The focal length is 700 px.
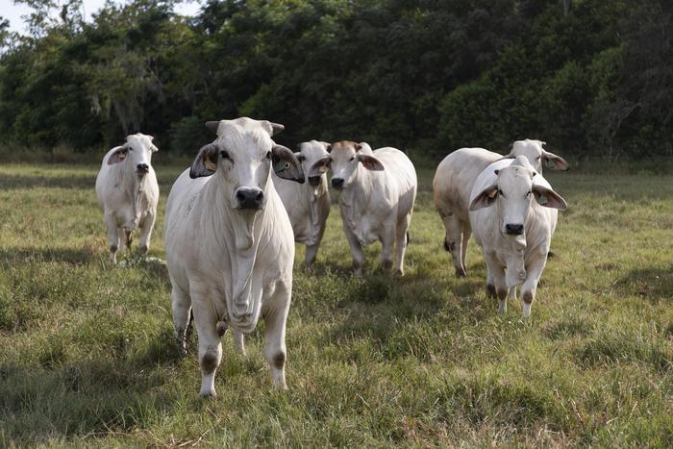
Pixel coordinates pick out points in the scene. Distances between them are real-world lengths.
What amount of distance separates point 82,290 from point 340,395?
3478mm

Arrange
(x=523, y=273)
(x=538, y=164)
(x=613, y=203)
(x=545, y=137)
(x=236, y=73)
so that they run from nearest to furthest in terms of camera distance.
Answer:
(x=523, y=273)
(x=538, y=164)
(x=613, y=203)
(x=545, y=137)
(x=236, y=73)

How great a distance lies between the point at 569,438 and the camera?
3482 millimetres

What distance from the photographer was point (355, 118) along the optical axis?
111 feet

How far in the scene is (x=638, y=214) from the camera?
1207cm

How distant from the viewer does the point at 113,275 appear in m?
7.12

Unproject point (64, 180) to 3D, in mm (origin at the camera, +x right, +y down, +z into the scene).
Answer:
(-8217, -1338, 21125)

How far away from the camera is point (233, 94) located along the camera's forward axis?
126ft

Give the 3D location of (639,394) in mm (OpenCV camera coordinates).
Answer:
(1713, 961, 3943)

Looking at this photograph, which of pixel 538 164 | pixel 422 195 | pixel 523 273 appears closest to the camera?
pixel 523 273

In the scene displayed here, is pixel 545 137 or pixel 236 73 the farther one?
pixel 236 73

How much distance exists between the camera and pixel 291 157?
14.1 ft

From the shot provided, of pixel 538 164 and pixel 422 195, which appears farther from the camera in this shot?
pixel 422 195

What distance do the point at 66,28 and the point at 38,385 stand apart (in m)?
56.4

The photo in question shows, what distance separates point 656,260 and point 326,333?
4.91m

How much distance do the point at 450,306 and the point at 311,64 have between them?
2980 centimetres

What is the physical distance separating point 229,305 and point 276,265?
1.25 ft

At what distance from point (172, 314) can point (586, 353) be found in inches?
126

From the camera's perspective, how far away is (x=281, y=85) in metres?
35.9

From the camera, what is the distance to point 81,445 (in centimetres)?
347

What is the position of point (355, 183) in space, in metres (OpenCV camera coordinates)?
(0.23, -0.50, 8.48)

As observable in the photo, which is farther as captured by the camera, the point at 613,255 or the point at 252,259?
the point at 613,255

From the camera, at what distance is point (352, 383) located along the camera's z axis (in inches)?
162
